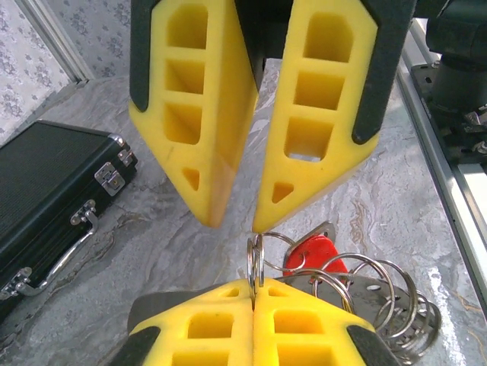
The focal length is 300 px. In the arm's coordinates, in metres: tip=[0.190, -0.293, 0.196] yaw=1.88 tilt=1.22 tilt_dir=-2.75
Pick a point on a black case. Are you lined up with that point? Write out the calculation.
Black case: at (63, 171)
Where the gripper would land if lowered vertically: below the picture
Offset right in the picture: about -0.252 m
Offset up in the picture: about 0.216 m
Picture right, in the arm's axes = (cos(yaw), sin(yaw)) = (cos(1.88), sin(1.88)) = (-0.304, 0.953)
Picture up, in the arm's axes = (-sin(yaw), cos(yaw)) = (-0.953, -0.304)
Move = offset right * picture right + offset up * picture up = -0.252 * (-0.304, 0.953) + 0.216 * (-0.953, -0.304) = (-0.129, -0.306) m
Goal = tip + move = (0.190, -0.293) + (-0.129, -0.306) = (0.061, -0.599) m
Length of the move = sqrt((-0.129)^2 + (-0.306)^2) = 0.332 m
Lined up (within 0.02 m)? 0.332 >= 0.02, so no
